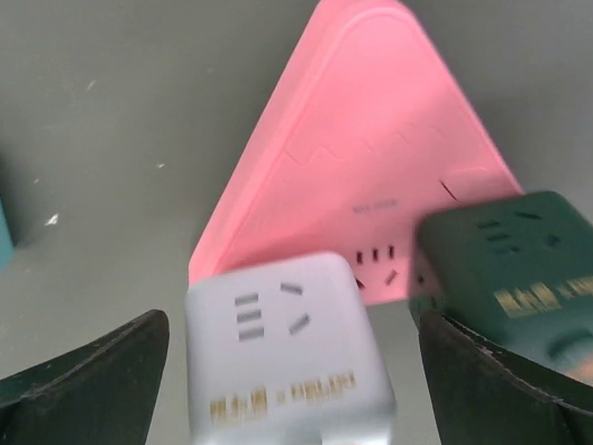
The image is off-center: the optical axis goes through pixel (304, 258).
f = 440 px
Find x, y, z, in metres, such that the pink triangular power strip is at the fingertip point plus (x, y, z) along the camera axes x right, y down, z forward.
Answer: (0.022, -0.053, -0.011)
